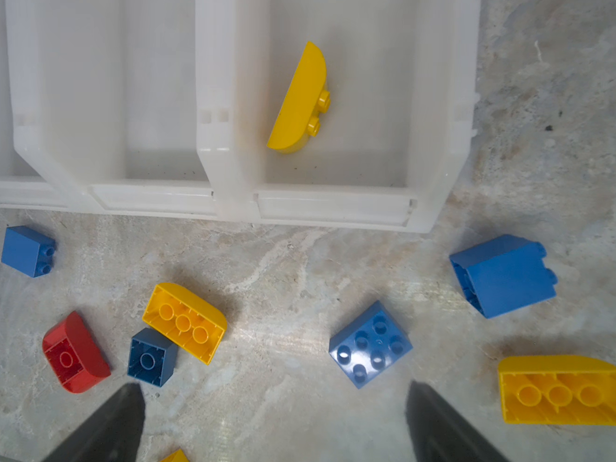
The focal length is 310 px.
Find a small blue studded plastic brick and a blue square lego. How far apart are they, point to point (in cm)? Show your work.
Small blue studded plastic brick: pixel (30, 248), depth ≈ 27.5 cm
Blue square lego: pixel (154, 351), depth ≈ 25.5 cm
Offset in the image plane ≈ 14.0 cm
Depth offset = 27.5 - 25.5 = 2.0 cm
Distance = √(offset in the image plane² + depth offset²) = √(14.0² + 2.0²) = 14.1 cm
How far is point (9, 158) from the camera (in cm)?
28.1
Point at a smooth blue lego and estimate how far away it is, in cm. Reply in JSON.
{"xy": [505, 277], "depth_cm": 18.3}
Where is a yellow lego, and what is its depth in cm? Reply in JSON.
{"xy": [554, 390], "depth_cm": 19.5}
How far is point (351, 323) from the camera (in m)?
0.23
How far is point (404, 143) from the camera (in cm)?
21.4
